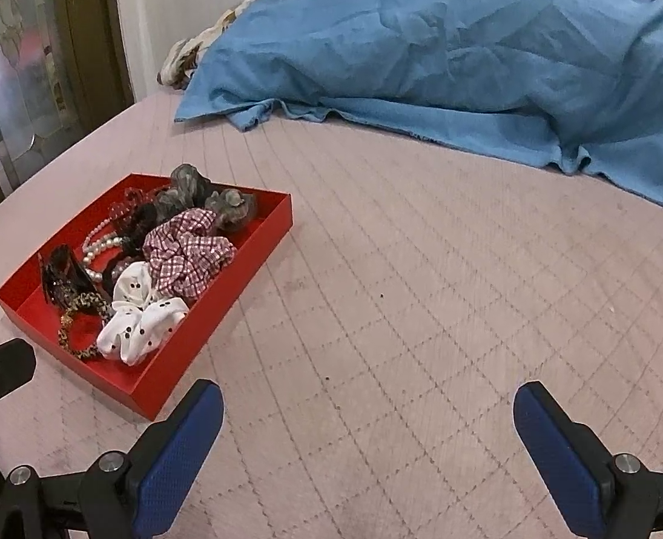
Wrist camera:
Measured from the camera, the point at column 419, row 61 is 19.9 inches away.
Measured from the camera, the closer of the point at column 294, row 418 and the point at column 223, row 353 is the point at column 294, row 418.
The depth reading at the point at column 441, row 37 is 18.6 inches.
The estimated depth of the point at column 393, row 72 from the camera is 20.7 inches.
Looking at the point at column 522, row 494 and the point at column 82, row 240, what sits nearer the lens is the point at column 522, row 494.
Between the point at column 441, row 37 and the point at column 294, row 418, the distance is 21.6 inches.
